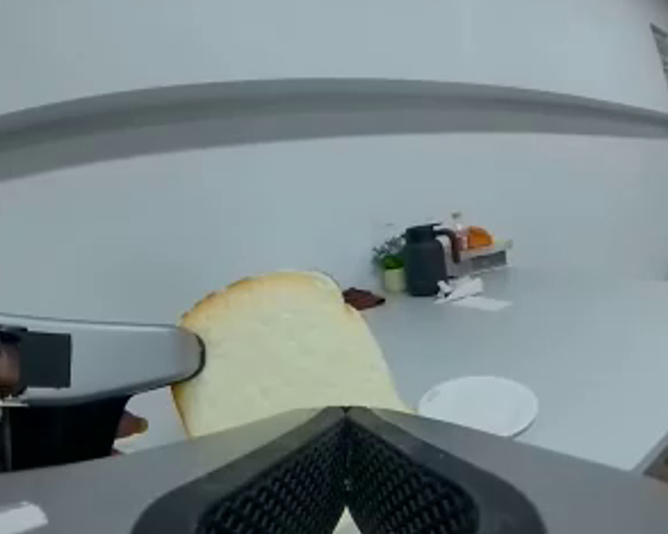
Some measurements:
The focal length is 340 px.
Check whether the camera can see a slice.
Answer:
Yes
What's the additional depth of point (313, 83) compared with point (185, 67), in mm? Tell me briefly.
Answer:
Point (313, 83) sits deeper in the scene than point (185, 67), by 145 mm.
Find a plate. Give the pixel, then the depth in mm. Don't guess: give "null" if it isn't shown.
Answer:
(482, 402), 424 mm
